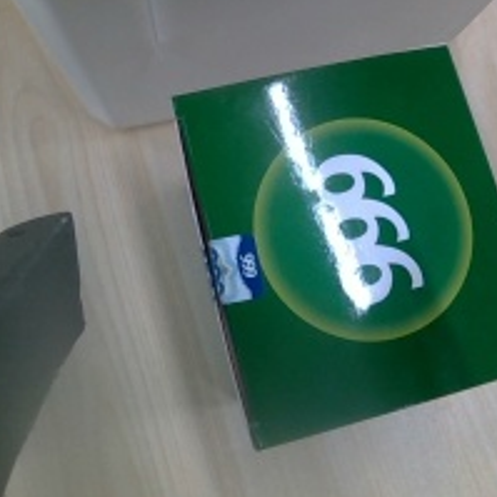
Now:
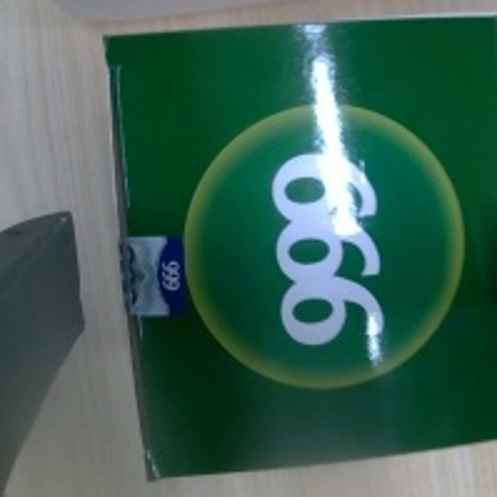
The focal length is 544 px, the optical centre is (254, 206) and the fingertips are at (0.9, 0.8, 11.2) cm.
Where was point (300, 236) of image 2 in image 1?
[344, 217]
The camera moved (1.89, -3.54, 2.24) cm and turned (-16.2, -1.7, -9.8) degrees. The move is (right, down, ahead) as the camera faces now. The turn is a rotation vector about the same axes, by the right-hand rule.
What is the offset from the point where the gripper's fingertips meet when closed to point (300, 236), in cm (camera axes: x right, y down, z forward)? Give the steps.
In image 1: (344, 217)
Lens distortion: small
Corrected for the turn = (344, 217) rotated by (16.2, 1.7, 9.8) degrees = (374, 78)
Parallax in y = 78 - 236 = -158 px
Pixels from centre = 78 - 206 = -128 px
Depth = (focal length * move down - pixels from centre * move ahead) / parallax = (544 * (-3.54) - (-128) * 2.24) / (-158) = (-1925.76 - (-286.72)) / (-158) = -1639.04 / (-158) = 10.4 cm
Right of the camera = (x - centre x) * depth / focal length = (300 - 254) * 10.4 / 544 = 0.9 cm
Down from the camera = (y - centre y) * depth / focal length = (236 - 206) * 10.4 / 544 = 0.6 cm
From the fingertips = (right, down, depth) - fingertips = (0.9, 0.6, 10.4) - (0.9, 0.8, 11.2) = (0.0, -0.2, -0.8) cm
Would the fingertips close on that exact spot? yes
